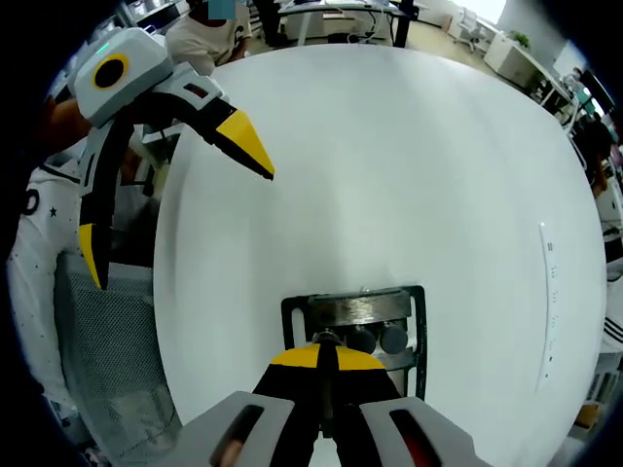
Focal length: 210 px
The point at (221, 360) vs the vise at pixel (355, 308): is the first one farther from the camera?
Yep
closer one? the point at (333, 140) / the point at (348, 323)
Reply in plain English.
Between the point at (348, 323) and the point at (333, 140), the nearer to the camera turns out to be the point at (348, 323).
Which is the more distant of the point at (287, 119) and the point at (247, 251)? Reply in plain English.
Measured from the camera, the farther of the point at (287, 119) and the point at (247, 251) is the point at (287, 119).
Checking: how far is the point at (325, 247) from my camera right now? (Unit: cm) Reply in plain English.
Measured from the camera, the point at (325, 247) is 19.8 cm away.
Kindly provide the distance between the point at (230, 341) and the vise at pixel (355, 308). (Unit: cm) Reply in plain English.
Between the point at (230, 341) and the vise at pixel (355, 308), the distance is 13.8 cm.
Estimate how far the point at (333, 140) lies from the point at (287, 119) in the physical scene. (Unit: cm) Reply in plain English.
The direct distance between the point at (287, 119) and the point at (333, 140) works out to 7.4 cm.
